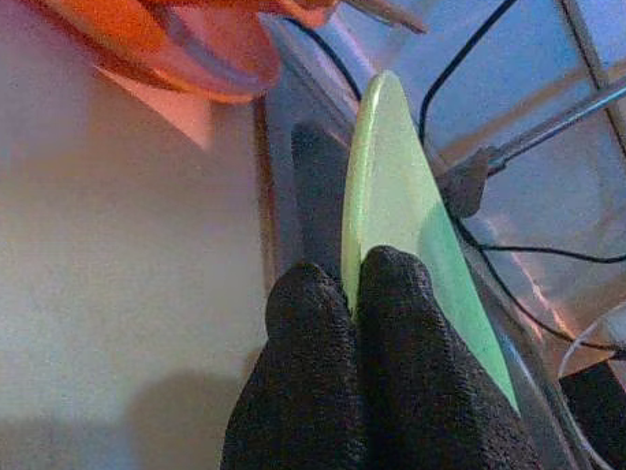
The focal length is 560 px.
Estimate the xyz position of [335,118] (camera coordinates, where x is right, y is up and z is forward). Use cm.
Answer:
(1.7, 9.0, 43.5)

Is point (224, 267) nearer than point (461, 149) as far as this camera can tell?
Yes

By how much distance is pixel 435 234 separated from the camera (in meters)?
0.210

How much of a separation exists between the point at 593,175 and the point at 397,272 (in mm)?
638

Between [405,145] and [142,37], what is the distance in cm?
11.1

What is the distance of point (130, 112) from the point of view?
0.189 meters

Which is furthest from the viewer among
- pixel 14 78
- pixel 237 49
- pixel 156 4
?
pixel 237 49

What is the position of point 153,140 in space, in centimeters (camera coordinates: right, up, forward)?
(-5.6, 3.3, 19.3)

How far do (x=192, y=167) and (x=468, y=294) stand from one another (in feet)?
0.408

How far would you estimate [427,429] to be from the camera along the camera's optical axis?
6.1cm

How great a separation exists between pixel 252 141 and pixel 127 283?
0.139 metres

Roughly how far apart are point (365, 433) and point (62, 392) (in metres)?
0.077

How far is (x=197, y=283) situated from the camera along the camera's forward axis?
0.560 feet

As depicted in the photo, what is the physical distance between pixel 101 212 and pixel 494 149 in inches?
17.26

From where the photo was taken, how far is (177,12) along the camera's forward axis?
259mm

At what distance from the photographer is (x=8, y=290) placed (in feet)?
0.375

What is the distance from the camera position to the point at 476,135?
0.566 metres

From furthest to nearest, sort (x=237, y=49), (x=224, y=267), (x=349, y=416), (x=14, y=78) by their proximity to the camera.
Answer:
(x=237, y=49)
(x=224, y=267)
(x=14, y=78)
(x=349, y=416)

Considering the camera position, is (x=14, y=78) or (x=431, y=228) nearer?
(x=14, y=78)

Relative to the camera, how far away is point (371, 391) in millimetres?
71

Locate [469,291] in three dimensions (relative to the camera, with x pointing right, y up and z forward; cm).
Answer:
(6.6, -2.4, 23.6)

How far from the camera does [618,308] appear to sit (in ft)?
2.248

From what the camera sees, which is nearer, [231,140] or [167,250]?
[167,250]
